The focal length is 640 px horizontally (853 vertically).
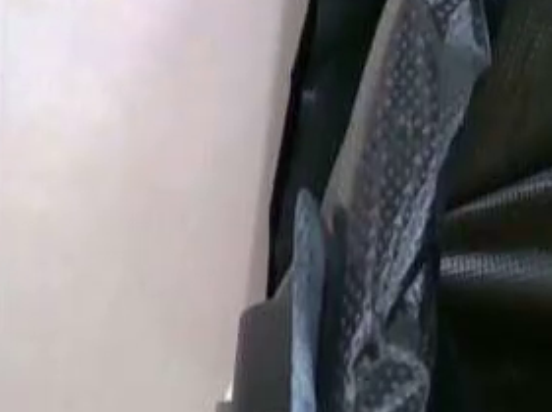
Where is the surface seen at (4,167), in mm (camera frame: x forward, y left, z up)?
(387, 162, 16)

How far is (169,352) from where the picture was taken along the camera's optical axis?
445mm

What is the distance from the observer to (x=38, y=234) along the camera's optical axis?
404 millimetres

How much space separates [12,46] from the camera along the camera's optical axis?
36.3 cm

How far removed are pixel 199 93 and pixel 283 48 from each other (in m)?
0.053

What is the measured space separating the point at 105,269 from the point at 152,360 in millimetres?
63

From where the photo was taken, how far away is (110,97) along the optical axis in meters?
0.378

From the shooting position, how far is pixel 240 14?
0.369 m

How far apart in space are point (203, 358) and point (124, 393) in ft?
0.201

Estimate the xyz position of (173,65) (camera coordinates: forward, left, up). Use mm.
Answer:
(374, 58, 59)

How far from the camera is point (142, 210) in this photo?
1.326 feet

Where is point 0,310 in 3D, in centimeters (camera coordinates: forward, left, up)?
(42.0, 18.2, -5.3)

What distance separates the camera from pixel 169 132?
1.272 feet

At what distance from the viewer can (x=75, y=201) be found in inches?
15.68

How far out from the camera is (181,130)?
1.275 feet
